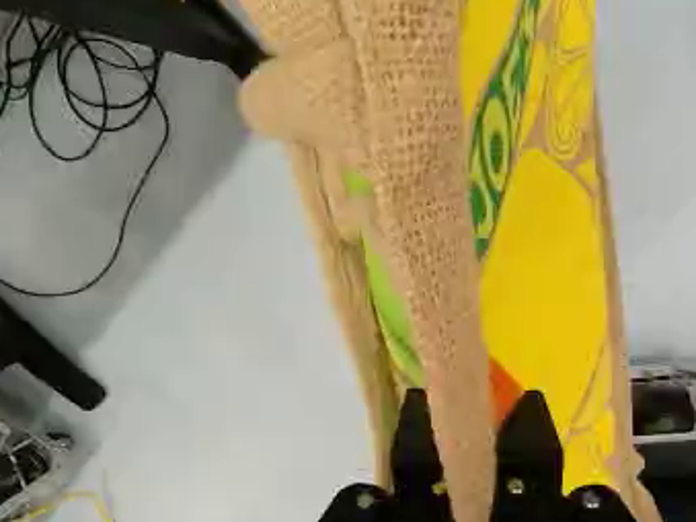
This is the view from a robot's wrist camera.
What depth does the camera see the spot at x=269, y=210 at? Answer in feet.
3.7
closest to cam between the spot at x=54, y=342 and the spot at x=514, y=442?
spot at x=514, y=442
Is it the spot at x=522, y=190 or the spot at x=175, y=500 that's farther from the camera?
spot at x=175, y=500
The spot at x=146, y=276 — depth? Answer in feet.
4.2
